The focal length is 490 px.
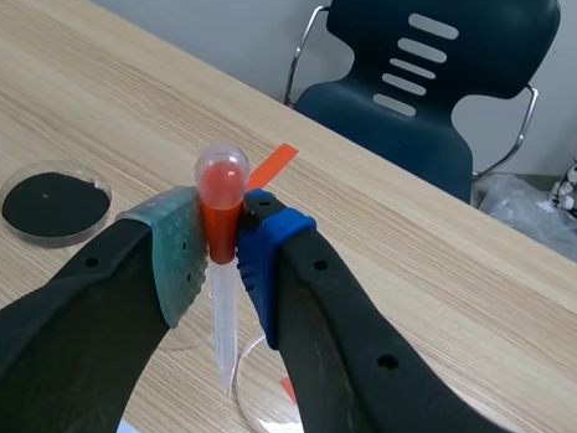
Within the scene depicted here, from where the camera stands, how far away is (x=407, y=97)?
116.7cm

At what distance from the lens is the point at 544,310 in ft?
1.550

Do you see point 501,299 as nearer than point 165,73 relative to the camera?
Yes

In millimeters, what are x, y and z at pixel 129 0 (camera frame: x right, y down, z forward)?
(-360, -489, 1061)

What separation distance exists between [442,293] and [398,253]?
2.08 inches

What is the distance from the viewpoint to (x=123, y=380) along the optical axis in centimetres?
9.0

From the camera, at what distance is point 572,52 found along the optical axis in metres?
1.366

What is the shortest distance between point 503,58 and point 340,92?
358 mm

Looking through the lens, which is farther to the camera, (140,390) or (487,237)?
(487,237)

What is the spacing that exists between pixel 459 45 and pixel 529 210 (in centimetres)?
80.0

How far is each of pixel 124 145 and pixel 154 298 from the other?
405mm

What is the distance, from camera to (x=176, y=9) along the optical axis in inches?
42.96

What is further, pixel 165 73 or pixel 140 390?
pixel 165 73

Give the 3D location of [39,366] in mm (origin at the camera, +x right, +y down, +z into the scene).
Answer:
(-34, 21, 66)

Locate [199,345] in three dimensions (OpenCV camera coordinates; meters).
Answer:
(-0.066, 0.095, 0.358)

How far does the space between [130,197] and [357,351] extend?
39.5 cm

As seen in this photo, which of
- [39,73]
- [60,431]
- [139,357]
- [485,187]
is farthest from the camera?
[485,187]

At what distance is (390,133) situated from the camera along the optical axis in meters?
1.128

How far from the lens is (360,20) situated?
1037 mm

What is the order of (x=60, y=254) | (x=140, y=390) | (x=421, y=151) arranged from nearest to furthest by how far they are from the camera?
(x=140, y=390) < (x=60, y=254) < (x=421, y=151)

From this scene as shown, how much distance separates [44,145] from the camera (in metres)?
0.444

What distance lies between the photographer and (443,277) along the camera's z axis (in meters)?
0.468

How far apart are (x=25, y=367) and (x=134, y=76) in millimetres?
537
